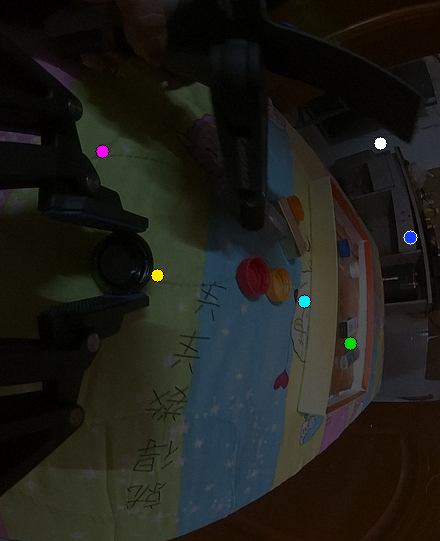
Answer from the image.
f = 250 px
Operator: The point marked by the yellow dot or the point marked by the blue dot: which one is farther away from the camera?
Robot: point marked by the blue dot
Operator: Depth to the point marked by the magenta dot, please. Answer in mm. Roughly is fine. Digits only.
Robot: 126
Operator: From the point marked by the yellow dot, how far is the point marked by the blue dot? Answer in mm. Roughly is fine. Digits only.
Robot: 1741
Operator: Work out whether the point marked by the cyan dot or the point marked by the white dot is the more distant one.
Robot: point marked by the white dot
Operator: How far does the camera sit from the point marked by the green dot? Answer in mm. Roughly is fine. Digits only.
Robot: 375
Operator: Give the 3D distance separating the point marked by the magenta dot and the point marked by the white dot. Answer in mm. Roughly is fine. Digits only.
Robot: 2980
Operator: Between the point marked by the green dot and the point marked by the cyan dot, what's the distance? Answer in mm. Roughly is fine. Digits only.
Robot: 193
